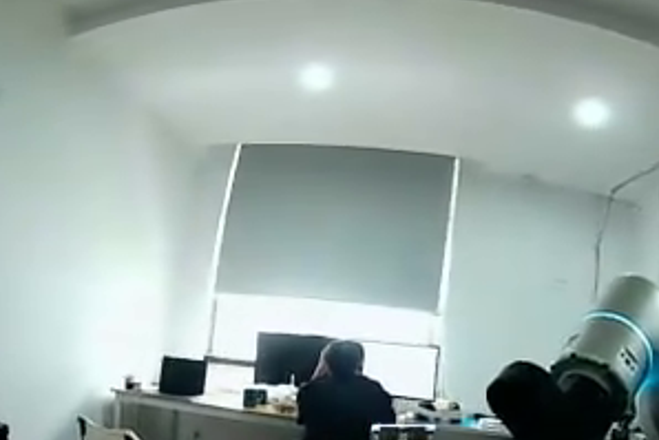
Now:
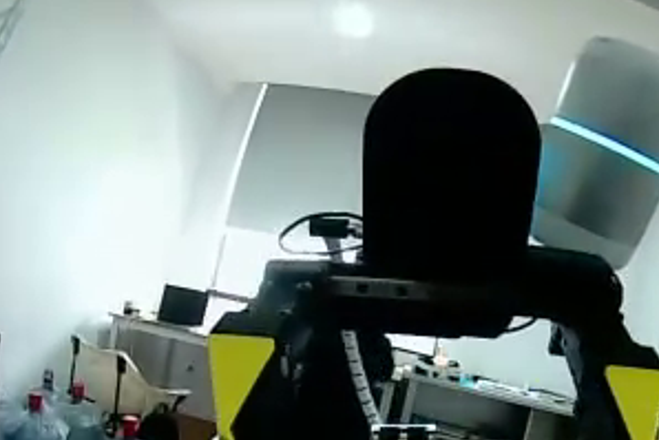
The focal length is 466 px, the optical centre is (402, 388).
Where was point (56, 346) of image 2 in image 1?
[63, 429]
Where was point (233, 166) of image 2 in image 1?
[216, 232]
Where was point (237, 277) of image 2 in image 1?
[233, 342]
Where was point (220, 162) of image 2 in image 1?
[202, 229]
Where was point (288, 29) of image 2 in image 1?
[254, 91]
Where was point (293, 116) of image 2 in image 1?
[270, 174]
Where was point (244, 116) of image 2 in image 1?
[221, 179]
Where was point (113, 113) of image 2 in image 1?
[93, 192]
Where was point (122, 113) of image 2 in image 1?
[102, 191]
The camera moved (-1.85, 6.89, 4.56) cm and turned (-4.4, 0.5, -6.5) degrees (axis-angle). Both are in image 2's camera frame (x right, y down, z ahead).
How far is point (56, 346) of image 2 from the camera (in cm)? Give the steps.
In image 1: (63, 429)
Lens distortion: too large to triangulate
Depth ~ 197.3 cm
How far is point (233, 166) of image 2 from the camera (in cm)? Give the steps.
In image 1: (216, 232)
Lens distortion: too large to triangulate
Depth ~ 296.8 cm
